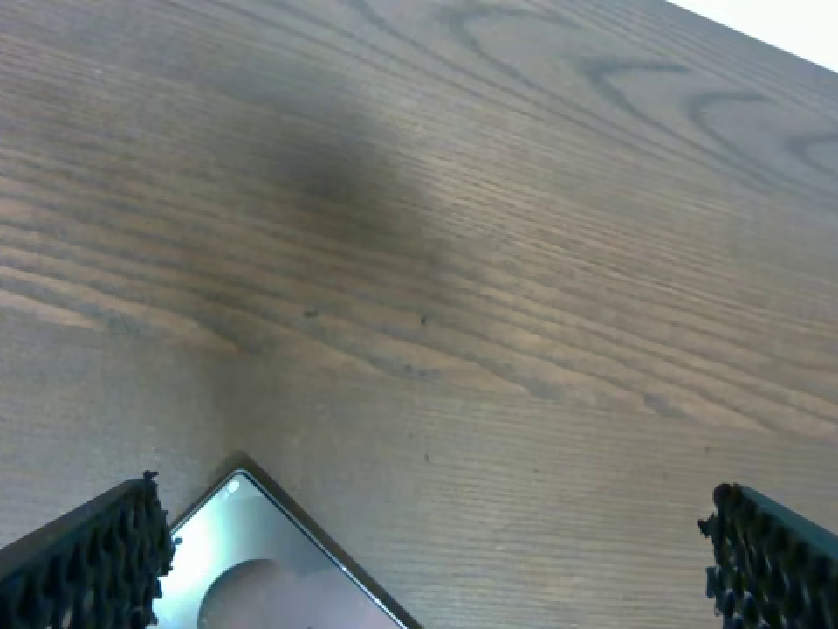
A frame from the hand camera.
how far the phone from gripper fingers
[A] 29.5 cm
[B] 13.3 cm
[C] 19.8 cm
C

